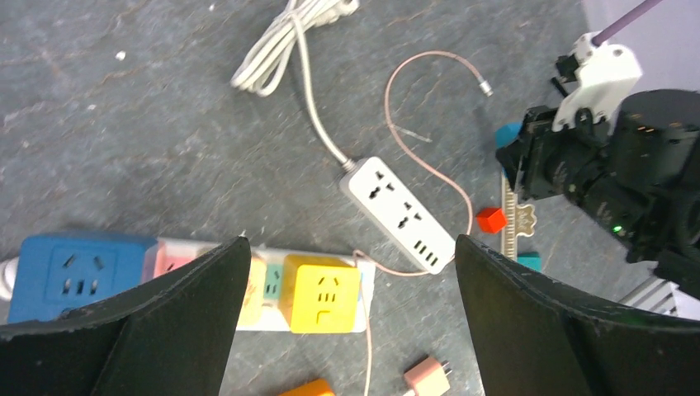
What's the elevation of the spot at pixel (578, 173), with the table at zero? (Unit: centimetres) 16.4 centimetres
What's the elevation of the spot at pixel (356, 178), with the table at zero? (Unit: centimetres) 3.0 centimetres
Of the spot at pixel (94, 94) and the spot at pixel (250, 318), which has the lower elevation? the spot at pixel (94, 94)
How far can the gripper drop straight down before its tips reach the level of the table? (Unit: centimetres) 24.9 centimetres
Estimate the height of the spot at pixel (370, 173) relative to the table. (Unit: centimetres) 3.1 centimetres
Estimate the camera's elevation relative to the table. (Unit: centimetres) 38.9 centimetres
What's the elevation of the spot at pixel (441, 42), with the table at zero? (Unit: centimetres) 0.0 centimetres
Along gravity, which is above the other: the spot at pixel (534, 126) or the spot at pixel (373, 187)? the spot at pixel (534, 126)
